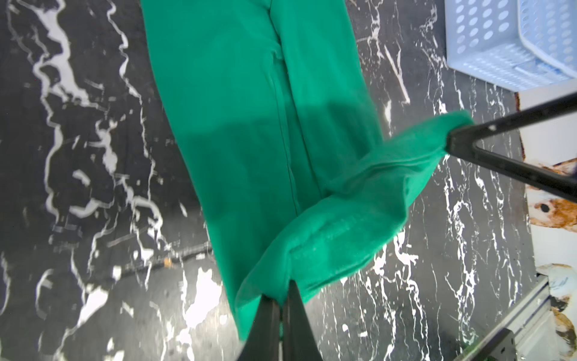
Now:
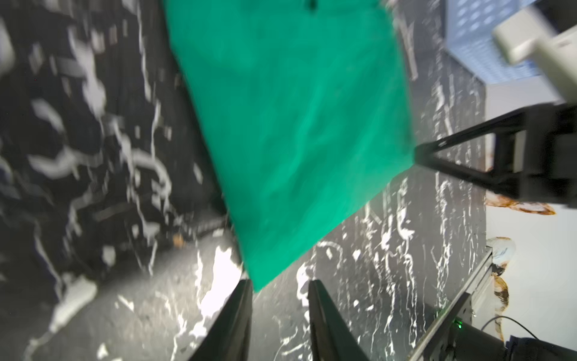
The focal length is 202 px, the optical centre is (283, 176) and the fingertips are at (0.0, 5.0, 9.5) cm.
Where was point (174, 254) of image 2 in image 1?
[164, 272]
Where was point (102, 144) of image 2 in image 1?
[114, 192]
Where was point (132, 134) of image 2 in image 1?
[134, 184]
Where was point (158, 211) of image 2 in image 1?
[153, 239]
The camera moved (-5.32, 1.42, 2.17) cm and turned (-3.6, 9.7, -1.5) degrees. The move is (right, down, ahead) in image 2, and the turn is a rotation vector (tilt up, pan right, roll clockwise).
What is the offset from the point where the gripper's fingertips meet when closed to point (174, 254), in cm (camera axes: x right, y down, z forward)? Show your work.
Same point in image 1: (164, 272)
Lens distortion: small
Corrected for the turn = (164, 272) rotated by (3.6, -9.7, 1.5) degrees = (114, 264)
Shift in x = 114 - 174 = -60 px
Pixels from centre = 114 - 283 = -169 px
Depth = (focal length · move right - pixels from centre · move ahead) / shift = (202 · (-5.32) - (-169) · 2.17) / (-60) = (-1074.64 - (-366.73)) / (-60) = -707.91 / (-60) = 11.8 cm
Right of the camera ≈ -6.4 cm
Down from the camera ≈ 4.2 cm
From the fingertips = (right, down, depth) - fingertips = (-6.4, 4.2, 11.8) - (0.0, 5.0, 9.5) = (-6.4, -0.8, 2.3) cm
If I closed now, would that point be between the fingertips? no
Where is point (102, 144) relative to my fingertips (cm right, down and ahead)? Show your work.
Same point in image 1: (114, 192)
Lens distortion: small
Corrected for the turn = (114, 192) rotated by (3.6, -9.7, 1.5) degrees = (46, 175)
Shift in x = 46 - 102 = -56 px
Pixels from centre = 46 - 283 = -237 px
Depth = (focal length · move right - pixels from centre · move ahead) / shift = (202 · (-5.32) - (-237) · 2.17) / (-56) = (-1074.64 - (-514.29)) / (-56) = -560.35 / (-56) = 10.0 cm
Right of the camera = (x - centre x) · depth / focal length = (102 - 283) · 10.0 / 202 = -9.0 cm
Down from the camera = (y - centre y) · depth / focal length = (144 - 176) · 10.0 / 202 = -1.6 cm
From the fingertips = (right, down, depth) - fingertips = (-9.0, -1.6, 10.0) - (0.0, 5.0, 9.5) = (-9.0, -6.6, 0.5) cm
If I closed now, would that point be between the fingertips? no
